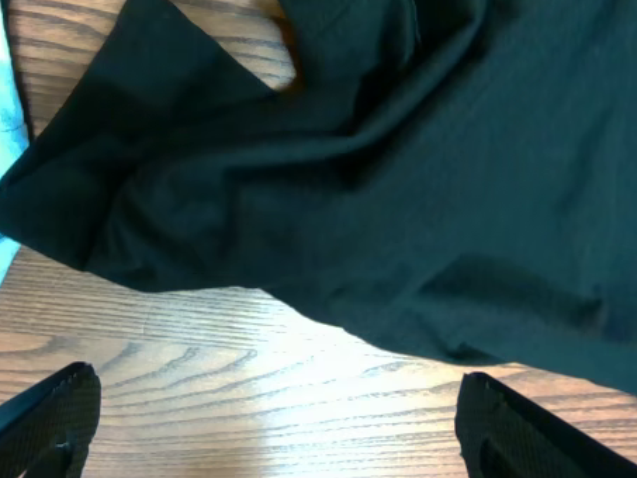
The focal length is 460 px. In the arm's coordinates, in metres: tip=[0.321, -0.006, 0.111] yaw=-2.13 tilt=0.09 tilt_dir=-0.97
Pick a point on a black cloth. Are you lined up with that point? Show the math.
Black cloth: pixel (466, 197)
Where the gripper would land: (271, 215)
Gap right in the image ≈ 0.086 m
Gap up in the image ≈ 0.006 m
Image right, in the arm's axes = (cos(yaw), sin(yaw)) = (cos(-2.13), sin(-2.13)) = (-0.531, -0.848)
Image up, in the arm's axes = (-sin(yaw), cos(yaw)) = (0.848, -0.531)
Move = gap right × image right + gap up × image up = 0.086 × (-0.531, -0.848) + 0.006 × (0.848, -0.531) = (-0.041, -0.076) m
New position = tip + move = (0.321, -0.006) + (-0.041, -0.076) = (0.280, -0.082) m
Distance to move = √((-0.041)² + (-0.076)²) = 0.086 m
Lined up (within 0.02 m)? 0.086 ≥ 0.02, so no
